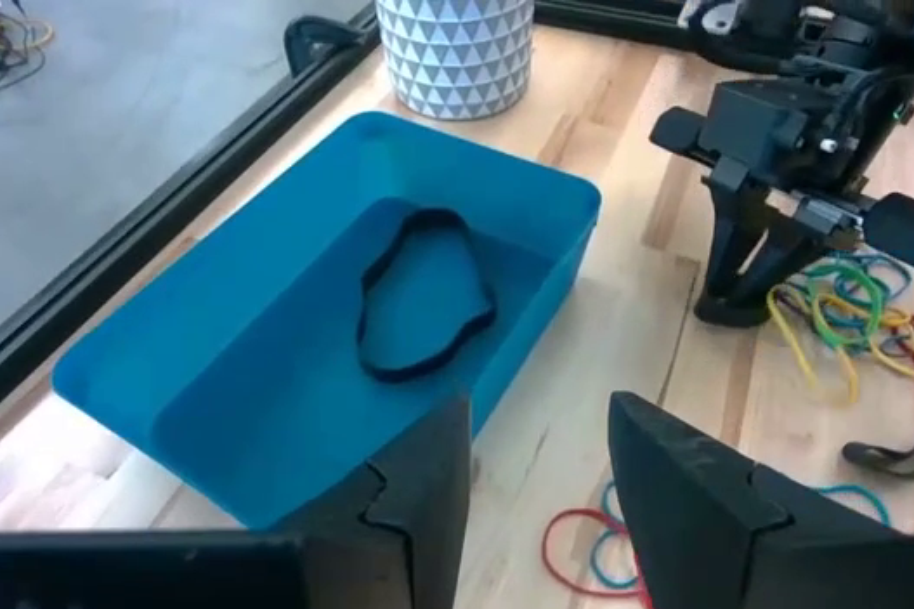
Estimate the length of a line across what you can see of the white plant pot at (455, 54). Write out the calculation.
True size ≈ 12.2 cm
Edges: (385, 60), (529, 60)
Size in the image = 529 − 385 = 144 px
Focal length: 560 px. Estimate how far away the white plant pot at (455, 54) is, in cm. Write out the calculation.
Distance from the camera = focal length × true size ÷ size in the image = 560 × 12.2 ÷ 144 = 47.4 cm
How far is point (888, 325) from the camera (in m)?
0.344
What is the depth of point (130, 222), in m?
0.399
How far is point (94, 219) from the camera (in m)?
1.713
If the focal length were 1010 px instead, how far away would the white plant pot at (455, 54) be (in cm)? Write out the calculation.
Distance from the camera = focal length × true size ÷ size in the image = 1010 × 12.2 ÷ 144 = 85.6 cm
